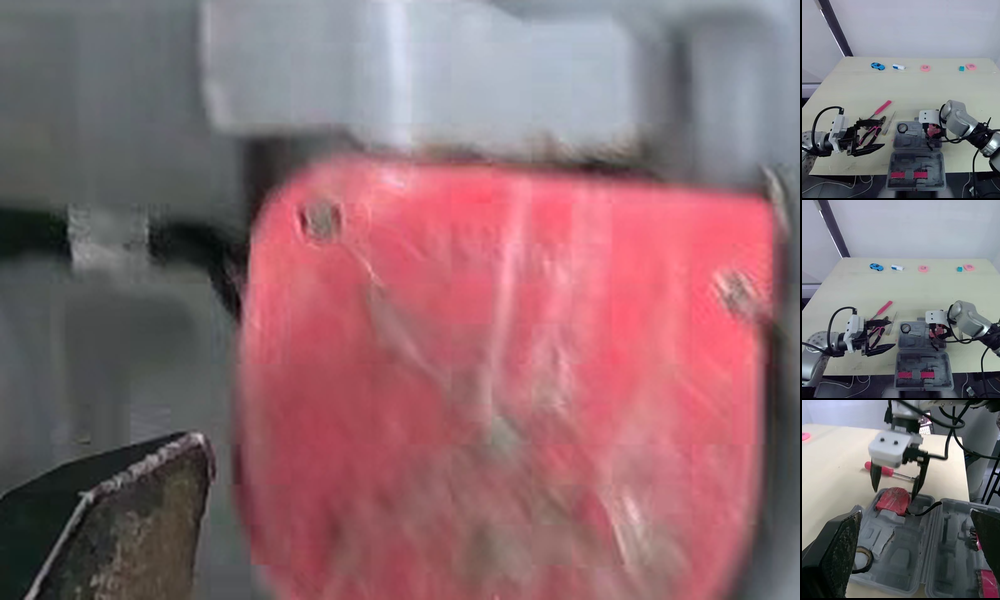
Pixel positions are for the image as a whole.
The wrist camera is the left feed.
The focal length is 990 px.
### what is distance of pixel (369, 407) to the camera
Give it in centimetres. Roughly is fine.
Looks like 10 centimetres.

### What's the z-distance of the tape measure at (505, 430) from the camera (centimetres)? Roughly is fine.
It's about 10 centimetres away.

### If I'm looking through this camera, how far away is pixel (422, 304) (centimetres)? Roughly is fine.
I'd say 10 centimetres.

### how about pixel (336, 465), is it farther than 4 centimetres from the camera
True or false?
true

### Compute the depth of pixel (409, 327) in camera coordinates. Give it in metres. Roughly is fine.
Its depth is about 0.10 metres.

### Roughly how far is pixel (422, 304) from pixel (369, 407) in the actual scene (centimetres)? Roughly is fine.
1 centimetre or so.

